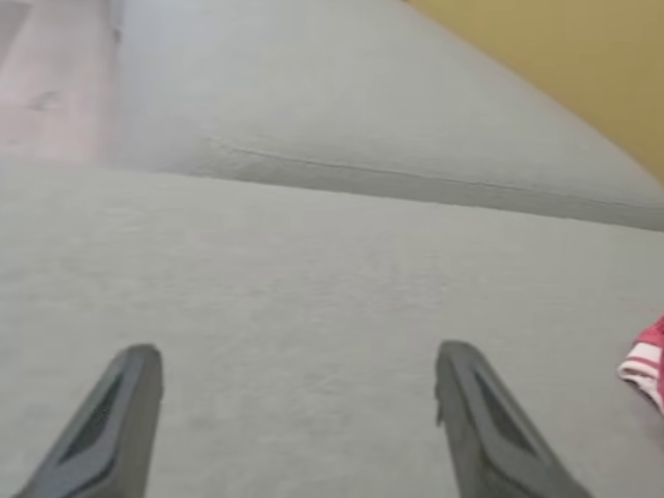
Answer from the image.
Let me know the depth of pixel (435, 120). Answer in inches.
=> The camera is 27.7in from pixel (435, 120).
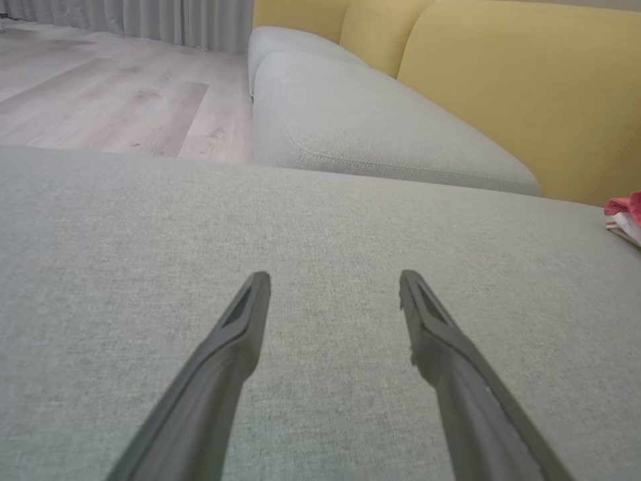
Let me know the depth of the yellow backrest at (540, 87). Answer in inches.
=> The camera is 29.0in from the yellow backrest at (540, 87).
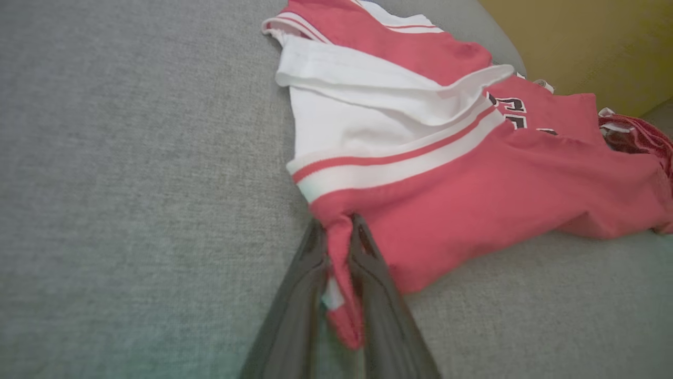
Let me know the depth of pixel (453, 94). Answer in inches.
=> The camera is 5.8in from pixel (453, 94).
